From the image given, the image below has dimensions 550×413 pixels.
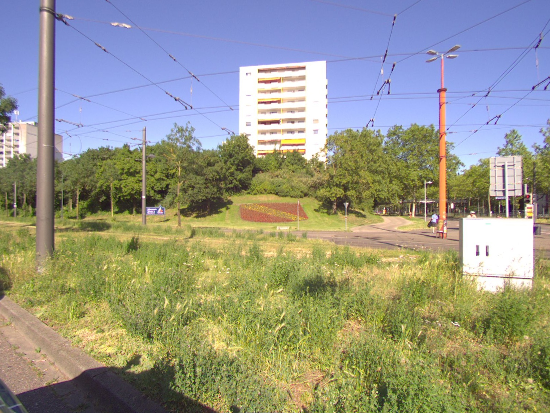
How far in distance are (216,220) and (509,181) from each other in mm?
31664

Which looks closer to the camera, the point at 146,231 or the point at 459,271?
the point at 459,271

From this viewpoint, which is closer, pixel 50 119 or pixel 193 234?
pixel 50 119

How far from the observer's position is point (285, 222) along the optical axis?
42.6 metres

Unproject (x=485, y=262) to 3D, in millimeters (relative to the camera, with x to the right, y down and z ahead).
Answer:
(3969, 1019, 6688)

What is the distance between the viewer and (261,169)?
5781 centimetres

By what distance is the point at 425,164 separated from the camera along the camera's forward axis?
69408 millimetres

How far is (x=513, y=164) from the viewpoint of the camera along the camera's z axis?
2993 centimetres

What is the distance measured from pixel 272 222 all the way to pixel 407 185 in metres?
44.0

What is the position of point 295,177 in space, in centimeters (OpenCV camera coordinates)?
(332, -475, 5741)

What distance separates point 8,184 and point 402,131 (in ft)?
241

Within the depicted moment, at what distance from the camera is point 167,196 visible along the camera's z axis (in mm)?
54664

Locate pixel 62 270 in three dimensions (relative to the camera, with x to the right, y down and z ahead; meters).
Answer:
(-4.30, 1.26, 6.74)

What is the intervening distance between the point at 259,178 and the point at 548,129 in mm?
39363

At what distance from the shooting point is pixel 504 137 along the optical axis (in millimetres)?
55761

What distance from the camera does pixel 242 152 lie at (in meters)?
52.1

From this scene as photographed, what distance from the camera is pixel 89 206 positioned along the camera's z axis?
68.9 metres

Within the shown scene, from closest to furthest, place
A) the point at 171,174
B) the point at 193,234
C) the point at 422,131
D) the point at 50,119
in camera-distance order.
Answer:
the point at 50,119
the point at 193,234
the point at 171,174
the point at 422,131

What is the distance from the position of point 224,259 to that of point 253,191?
4424 cm

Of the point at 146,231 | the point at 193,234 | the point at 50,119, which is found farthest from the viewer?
the point at 146,231

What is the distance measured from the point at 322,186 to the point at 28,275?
1937 inches

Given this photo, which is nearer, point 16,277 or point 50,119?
point 16,277

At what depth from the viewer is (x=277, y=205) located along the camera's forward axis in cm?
5006
